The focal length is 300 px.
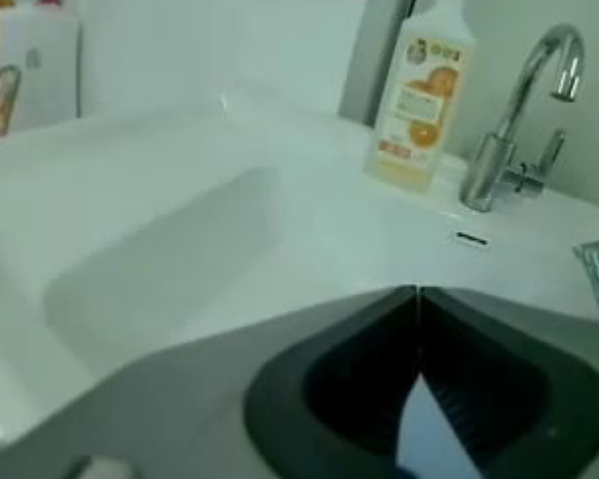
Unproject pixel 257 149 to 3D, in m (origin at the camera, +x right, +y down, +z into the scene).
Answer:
(-0.064, -0.125, 0.439)

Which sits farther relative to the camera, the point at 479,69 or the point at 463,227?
the point at 479,69

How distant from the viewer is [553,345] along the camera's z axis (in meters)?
0.055

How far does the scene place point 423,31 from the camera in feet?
0.846

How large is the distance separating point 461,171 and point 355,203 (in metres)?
0.170

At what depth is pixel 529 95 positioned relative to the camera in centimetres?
25.2

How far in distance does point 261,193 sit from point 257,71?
25.6cm

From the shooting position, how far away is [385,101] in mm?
328

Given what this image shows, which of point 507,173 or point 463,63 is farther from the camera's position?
point 507,173

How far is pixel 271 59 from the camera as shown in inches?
19.05

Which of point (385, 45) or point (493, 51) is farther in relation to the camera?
point (385, 45)

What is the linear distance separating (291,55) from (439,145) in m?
0.307

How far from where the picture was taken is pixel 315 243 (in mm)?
441

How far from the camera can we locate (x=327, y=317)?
88 millimetres

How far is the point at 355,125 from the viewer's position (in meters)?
0.451

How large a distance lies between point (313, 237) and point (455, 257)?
0.637 ft

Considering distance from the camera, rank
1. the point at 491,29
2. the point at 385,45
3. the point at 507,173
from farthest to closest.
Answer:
1. the point at 385,45
2. the point at 491,29
3. the point at 507,173

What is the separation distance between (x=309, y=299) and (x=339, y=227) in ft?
0.331

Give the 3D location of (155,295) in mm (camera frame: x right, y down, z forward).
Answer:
(-139, 58, 315)

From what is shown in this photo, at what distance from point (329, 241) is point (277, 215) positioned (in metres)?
0.080

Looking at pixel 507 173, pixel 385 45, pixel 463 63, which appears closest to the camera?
pixel 463 63

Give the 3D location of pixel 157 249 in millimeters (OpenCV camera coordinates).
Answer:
(-135, 14, 308)

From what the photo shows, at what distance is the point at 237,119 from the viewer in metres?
0.505
